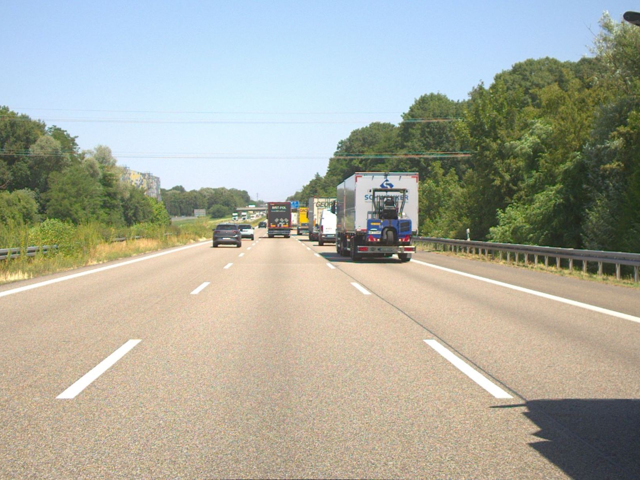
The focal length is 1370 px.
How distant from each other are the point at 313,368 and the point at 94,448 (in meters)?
5.41

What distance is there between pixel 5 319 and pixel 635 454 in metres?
14.1

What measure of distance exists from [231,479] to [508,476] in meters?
1.68

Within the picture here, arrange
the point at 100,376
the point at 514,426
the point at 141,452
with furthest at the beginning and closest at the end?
the point at 100,376, the point at 514,426, the point at 141,452

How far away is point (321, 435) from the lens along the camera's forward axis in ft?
33.1

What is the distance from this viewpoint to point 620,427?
34.3 ft

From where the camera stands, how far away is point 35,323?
2023cm

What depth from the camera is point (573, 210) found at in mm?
54682

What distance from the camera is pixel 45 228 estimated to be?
49205 mm

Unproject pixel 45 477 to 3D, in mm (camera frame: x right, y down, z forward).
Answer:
(-1657, 1424, 8257)

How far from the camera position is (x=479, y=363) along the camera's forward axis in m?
15.3

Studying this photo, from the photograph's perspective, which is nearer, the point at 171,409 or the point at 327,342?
the point at 171,409

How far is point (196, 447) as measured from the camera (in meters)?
9.34

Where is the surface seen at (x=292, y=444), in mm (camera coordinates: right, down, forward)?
(-191, 1412, 9540)

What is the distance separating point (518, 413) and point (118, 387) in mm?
3856

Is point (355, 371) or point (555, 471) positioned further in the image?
point (355, 371)

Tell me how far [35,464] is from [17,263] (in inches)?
1284

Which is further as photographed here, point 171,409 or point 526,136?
point 526,136

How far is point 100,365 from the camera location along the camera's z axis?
14600mm

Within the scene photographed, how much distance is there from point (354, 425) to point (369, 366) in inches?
169

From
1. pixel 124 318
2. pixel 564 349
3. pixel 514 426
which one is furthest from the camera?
pixel 124 318

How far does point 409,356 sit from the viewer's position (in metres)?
16.0

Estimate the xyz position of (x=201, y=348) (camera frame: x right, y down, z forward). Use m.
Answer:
(-1.44, 1.32, 16.71)
